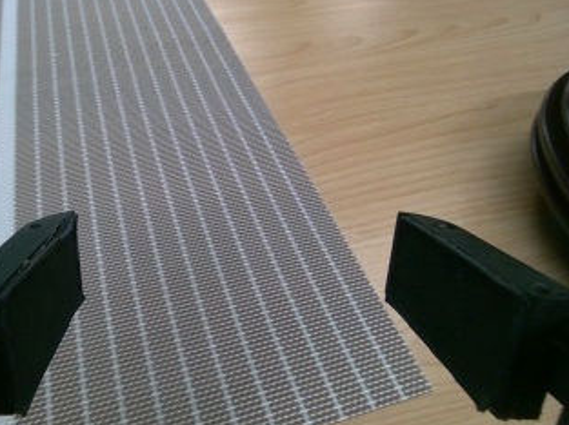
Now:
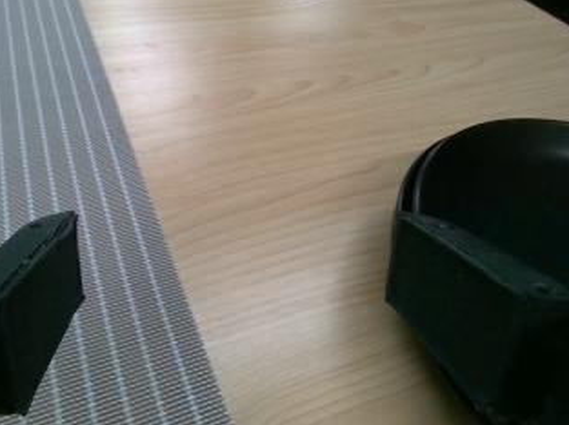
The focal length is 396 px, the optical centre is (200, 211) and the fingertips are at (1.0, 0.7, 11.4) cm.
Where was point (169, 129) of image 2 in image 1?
[287, 69]
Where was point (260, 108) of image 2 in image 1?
[369, 53]
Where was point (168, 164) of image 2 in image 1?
[289, 99]
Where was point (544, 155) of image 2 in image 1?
out of view
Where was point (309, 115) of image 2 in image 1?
[420, 59]
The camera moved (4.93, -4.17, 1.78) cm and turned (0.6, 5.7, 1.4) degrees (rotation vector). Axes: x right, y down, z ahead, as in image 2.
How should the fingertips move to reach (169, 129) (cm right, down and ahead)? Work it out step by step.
Same point in image 1: (287, 69)
Lens distortion: small
With the camera's turn undone = (287, 69) rotated by (-0.6, -5.7, -1.4) degrees = (243, 74)
Shift in x = 243 - 169 = 74 px
Pixels from centre = 243 - 200 = 43 px
Depth = (focal length * move right - pixels from centre * move ahead) / shift = (396 * 4.93 - 43 * 1.78) / 74 = (1952.28 - 76.54) / 74 = 1875.74 / 74 = 25.3 cm
Right of the camera = (x - centre x) * depth / focal length = (169 - 200) * 25.3 / 396 = -2.0 cm
Down from the camera = (y - centre y) * depth / focal length = (129 - 211) * 25.3 / 396 = -5.2 cm
Offset = (right, down, depth) - fingertips = (-2.0, -5.2, 25.3) - (1.0, 0.7, 11.4) = (-3.0, -5.9, 13.9) cm
Between the fingers? no
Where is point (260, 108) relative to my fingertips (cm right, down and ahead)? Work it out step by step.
Same point in image 1: (369, 53)
Lens distortion: small
With the camera's turn undone = (369, 53) rotated by (-0.6, -5.7, -1.4) degrees = (320, 60)
Shift in x = 320 - 260 = 60 px
Pixels from centre = 320 - 200 = 120 px
Depth = (focal length * move right - pixels from centre * move ahead) / shift = (396 * 4.93 - 120 * 1.78) / 60 = (1952.28 - 213.6) / 60 = 1738.68 / 60 = 29.0 cm
Right of the camera = (x - centre x) * depth / focal length = (260 - 200) * 29.0 / 396 = 4.4 cm
Down from the camera = (y - centre y) * depth / focal length = (108 - 211) * 29.0 / 396 = -7.5 cm
Offset = (right, down, depth) - fingertips = (4.4, -7.5, 29.0) - (1.0, 0.7, 11.4) = (3.4, -8.2, 17.6) cm
Between the fingers? no
